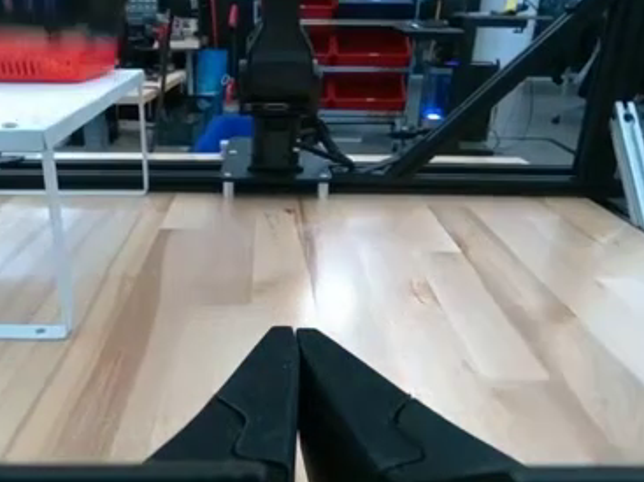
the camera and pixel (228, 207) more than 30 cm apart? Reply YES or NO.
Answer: YES
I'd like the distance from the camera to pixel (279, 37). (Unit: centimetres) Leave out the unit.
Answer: 57.9
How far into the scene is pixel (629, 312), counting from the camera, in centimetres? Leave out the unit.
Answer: 43.9
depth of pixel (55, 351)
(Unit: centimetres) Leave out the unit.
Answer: 33.8
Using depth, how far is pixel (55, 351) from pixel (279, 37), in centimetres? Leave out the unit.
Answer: 38.7
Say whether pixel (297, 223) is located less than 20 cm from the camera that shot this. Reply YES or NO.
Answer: NO
